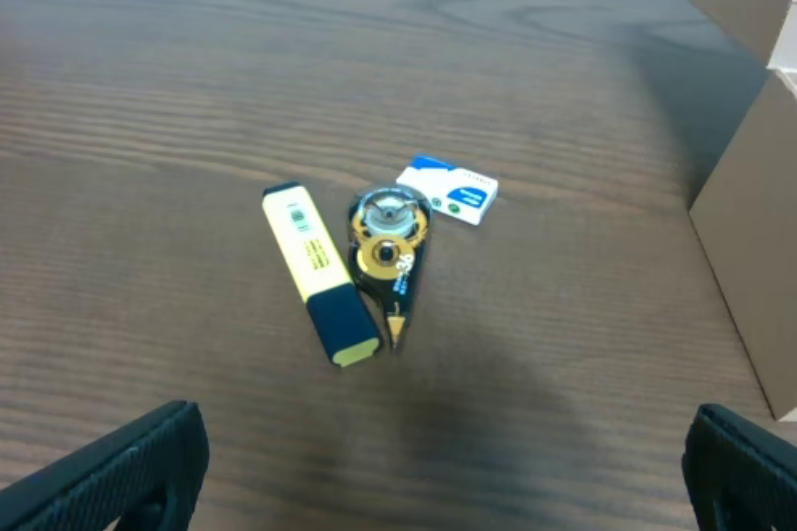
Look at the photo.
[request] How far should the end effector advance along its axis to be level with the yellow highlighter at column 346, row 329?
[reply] 0.124 metres
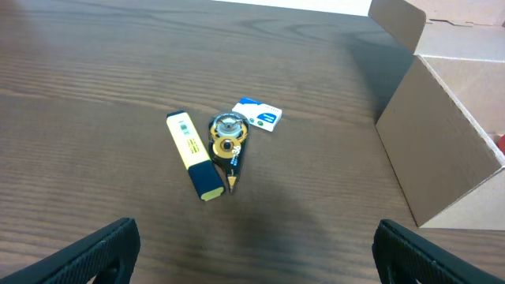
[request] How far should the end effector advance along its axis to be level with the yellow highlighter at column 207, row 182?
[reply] 0.124 metres
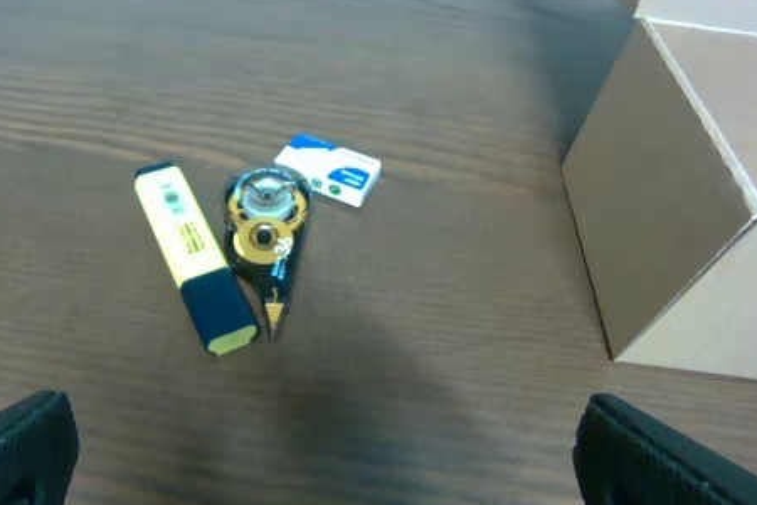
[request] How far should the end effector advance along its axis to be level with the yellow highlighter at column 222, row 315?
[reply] 0.124 metres
